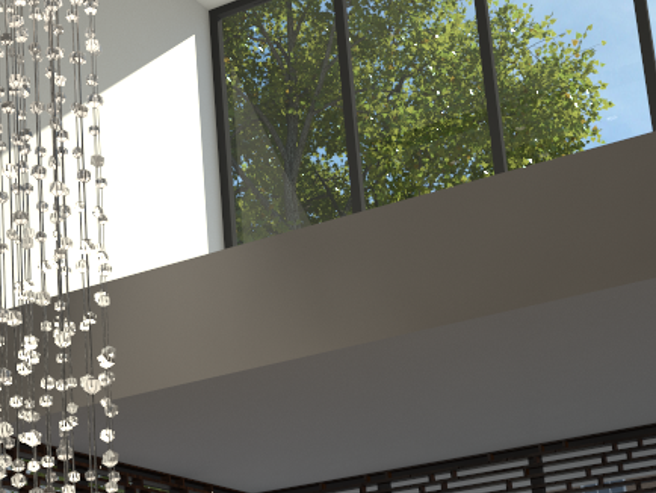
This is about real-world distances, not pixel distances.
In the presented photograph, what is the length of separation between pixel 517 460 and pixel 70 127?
287 centimetres

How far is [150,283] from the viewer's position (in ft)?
17.2

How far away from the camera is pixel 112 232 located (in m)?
6.91

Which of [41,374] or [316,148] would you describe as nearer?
[41,374]

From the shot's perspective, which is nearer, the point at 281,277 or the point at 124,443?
the point at 281,277

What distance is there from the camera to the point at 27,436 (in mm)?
3621

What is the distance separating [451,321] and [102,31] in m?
3.50

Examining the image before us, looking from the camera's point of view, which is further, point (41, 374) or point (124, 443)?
point (124, 443)

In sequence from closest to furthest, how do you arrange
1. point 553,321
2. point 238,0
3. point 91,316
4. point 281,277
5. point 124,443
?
point 91,316 → point 553,321 → point 281,277 → point 124,443 → point 238,0

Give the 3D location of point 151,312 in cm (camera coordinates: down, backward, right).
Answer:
(27, -519, -70)

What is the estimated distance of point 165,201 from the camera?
7.47 metres

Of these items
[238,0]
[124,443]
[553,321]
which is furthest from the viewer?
[238,0]

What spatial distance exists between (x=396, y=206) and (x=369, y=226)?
124mm

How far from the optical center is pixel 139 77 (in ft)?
24.8

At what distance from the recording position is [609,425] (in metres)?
6.37

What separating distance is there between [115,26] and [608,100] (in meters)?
2.72

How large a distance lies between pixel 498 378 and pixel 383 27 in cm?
316

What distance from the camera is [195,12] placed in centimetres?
837

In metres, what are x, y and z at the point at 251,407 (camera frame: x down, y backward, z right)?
(0.68, -5.46, -0.32)

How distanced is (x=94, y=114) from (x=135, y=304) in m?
2.07

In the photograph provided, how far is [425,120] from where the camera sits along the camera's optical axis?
7596 mm

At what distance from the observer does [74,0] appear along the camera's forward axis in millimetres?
3955

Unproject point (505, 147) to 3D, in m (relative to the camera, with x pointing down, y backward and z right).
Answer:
(-0.53, -7.31, 0.97)
